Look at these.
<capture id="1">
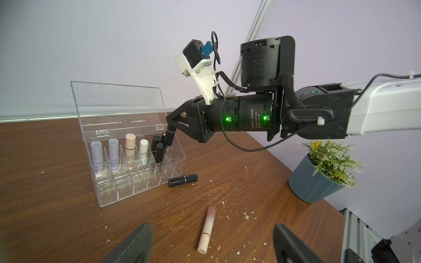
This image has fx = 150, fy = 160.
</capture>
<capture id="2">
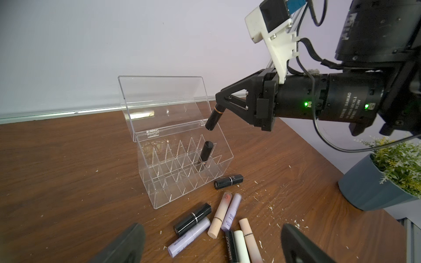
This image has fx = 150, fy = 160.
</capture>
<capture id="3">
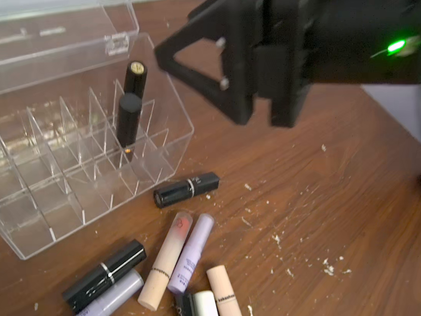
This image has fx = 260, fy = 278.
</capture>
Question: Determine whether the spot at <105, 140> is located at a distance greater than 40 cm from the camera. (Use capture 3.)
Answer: no

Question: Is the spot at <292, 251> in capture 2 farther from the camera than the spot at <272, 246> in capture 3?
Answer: no

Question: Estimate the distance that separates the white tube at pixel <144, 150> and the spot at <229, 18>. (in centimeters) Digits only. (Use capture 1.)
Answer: 57.0

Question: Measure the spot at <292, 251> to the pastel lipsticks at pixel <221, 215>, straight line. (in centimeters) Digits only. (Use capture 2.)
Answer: 23.1

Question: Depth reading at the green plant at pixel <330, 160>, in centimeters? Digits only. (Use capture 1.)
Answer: 43.2

